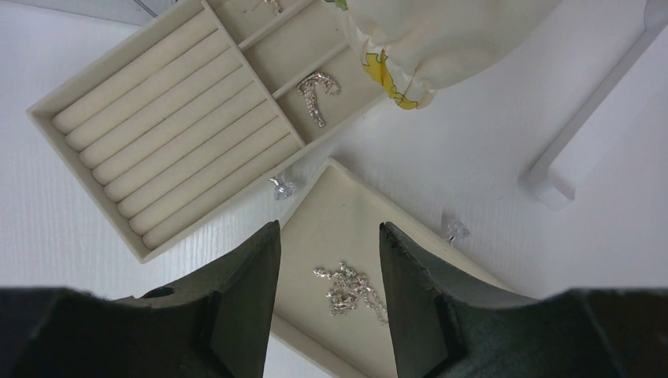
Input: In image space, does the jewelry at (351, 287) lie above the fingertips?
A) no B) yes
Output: A)
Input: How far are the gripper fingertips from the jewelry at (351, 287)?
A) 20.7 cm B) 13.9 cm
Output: B)
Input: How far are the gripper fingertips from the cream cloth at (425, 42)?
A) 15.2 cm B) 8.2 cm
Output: B)
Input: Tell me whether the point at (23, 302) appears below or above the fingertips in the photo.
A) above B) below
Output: B)
